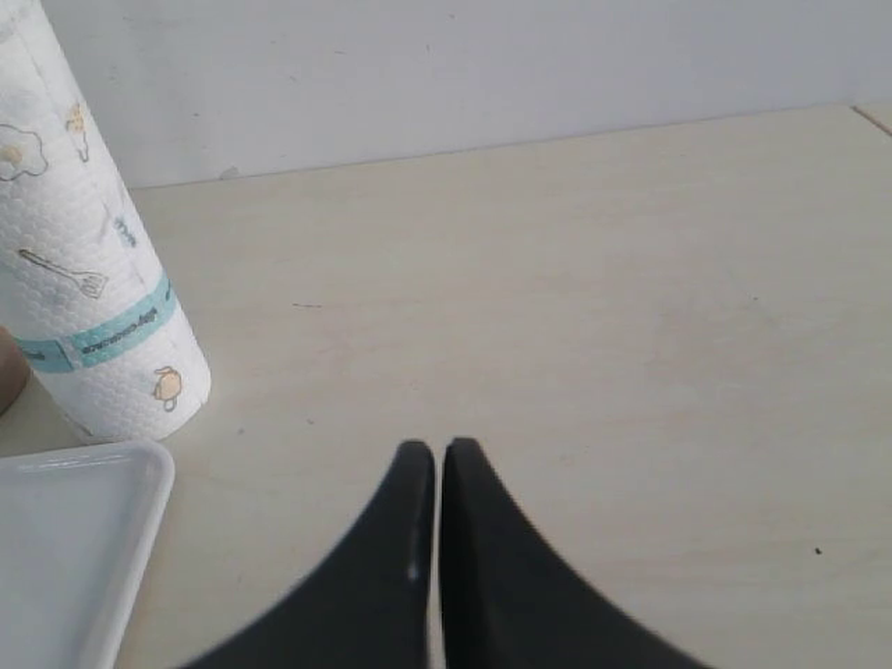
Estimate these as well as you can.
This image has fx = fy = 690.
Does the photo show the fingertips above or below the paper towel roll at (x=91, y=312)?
Below.
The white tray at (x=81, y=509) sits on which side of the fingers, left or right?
Left.
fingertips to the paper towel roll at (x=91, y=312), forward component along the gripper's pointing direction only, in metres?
0.220 m.
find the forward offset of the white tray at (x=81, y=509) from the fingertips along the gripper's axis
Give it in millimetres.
203 mm.
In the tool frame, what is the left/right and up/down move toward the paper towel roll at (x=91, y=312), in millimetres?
Left 171 mm; down 51 mm.
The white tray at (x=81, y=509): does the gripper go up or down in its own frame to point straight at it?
Down.
